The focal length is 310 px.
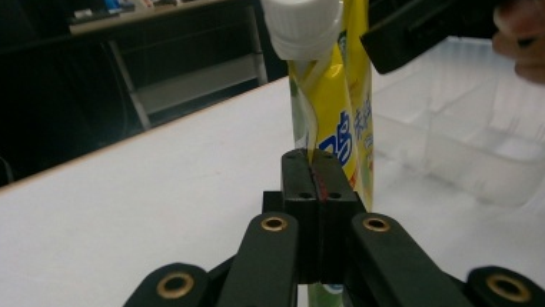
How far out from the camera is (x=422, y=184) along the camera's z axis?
0.964ft

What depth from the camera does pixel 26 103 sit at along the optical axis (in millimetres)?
1474

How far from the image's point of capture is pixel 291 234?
67mm

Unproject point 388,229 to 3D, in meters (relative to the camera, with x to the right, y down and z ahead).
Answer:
(0.025, 0.017, 0.067)

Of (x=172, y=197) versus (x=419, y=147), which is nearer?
(x=419, y=147)

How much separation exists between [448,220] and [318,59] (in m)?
0.22

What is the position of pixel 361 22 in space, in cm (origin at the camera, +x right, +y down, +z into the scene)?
(4.4, -6.5, 15.4)

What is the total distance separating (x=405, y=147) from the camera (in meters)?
0.31

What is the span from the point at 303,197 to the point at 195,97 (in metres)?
1.79

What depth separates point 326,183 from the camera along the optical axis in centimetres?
8.7

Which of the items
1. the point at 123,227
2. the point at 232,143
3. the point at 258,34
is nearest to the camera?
the point at 123,227

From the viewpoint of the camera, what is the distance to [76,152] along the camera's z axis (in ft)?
5.39

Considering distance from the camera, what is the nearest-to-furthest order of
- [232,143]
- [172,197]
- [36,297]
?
1. [36,297]
2. [172,197]
3. [232,143]

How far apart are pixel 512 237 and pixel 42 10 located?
60.57 inches

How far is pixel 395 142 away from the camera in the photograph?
0.32 meters

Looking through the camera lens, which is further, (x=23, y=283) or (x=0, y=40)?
(x=0, y=40)

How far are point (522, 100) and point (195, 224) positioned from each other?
1.179 feet

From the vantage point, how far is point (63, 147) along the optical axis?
1.61 meters

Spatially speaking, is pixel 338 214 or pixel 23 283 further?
pixel 23 283

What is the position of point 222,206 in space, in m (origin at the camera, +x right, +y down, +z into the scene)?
(-0.051, 0.054, 0.316)

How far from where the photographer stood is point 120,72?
1.54 metres

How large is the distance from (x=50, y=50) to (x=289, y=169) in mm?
1469

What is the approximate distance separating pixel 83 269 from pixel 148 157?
7.00 inches
